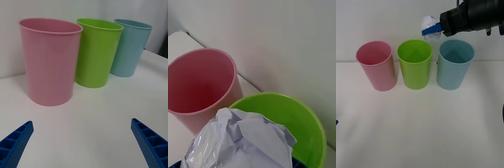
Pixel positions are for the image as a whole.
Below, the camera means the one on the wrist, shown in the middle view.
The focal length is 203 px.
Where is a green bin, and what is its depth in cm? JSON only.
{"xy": [303, 125], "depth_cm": 35.1}
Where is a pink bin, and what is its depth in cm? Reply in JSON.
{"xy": [195, 84], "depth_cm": 51.3}
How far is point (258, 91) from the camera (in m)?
0.616
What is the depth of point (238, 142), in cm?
10.3
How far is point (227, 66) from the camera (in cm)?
43.8
